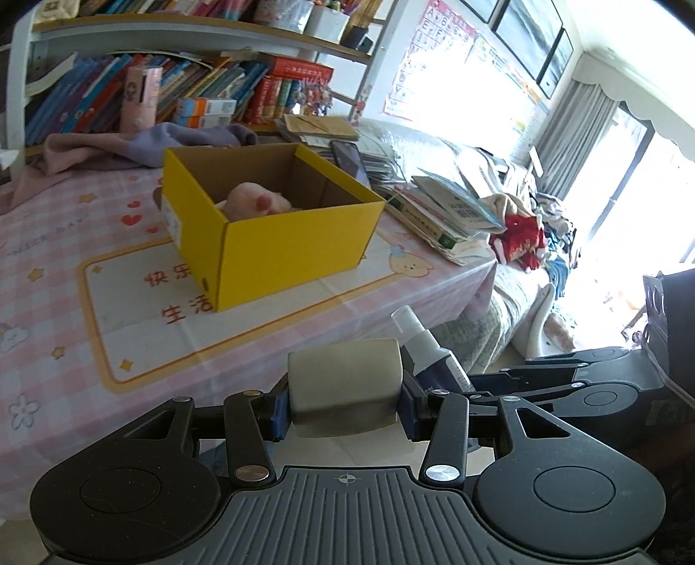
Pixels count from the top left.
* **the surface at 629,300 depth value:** 276.3 cm
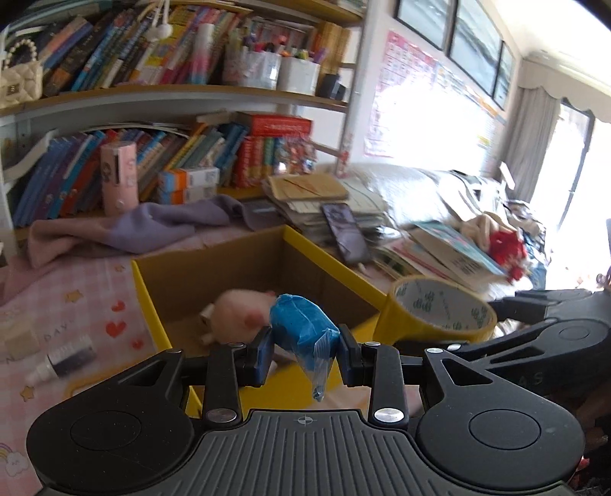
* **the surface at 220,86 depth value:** 53.0 cm
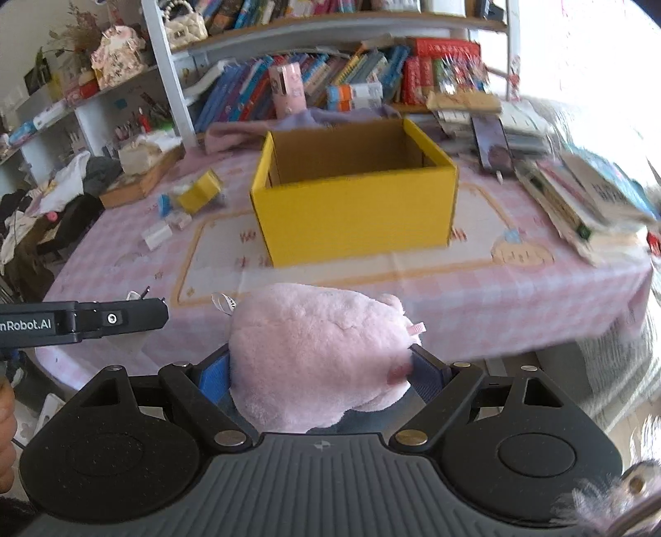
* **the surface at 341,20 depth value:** 62.2 cm
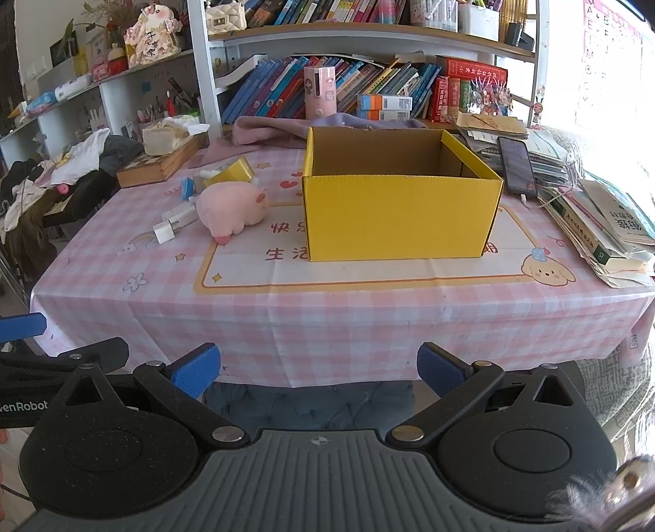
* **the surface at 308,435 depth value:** 5.6 cm
